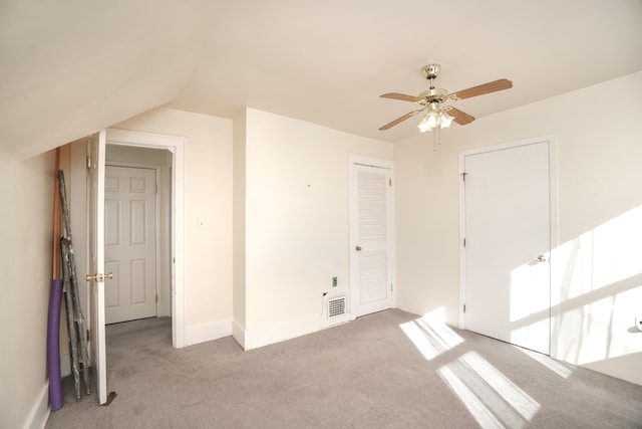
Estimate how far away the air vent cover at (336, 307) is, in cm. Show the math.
Endpoints: (337, 296), (337, 317)
Actual size ≈ 25.1 cm
Size in pixels = 317 - 296 = 21 px
Focal length ≈ 280 px
Distance from the camera = focal length × actual size / size in pixels = 280 × 25.1 / 21 = 334.7 cm
